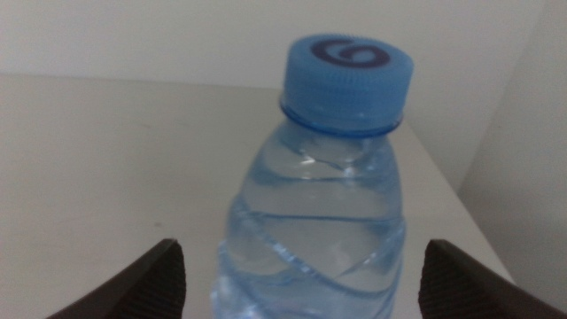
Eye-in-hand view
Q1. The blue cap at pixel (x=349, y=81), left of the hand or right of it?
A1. Right

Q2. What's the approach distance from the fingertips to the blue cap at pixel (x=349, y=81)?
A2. About 35.3 cm

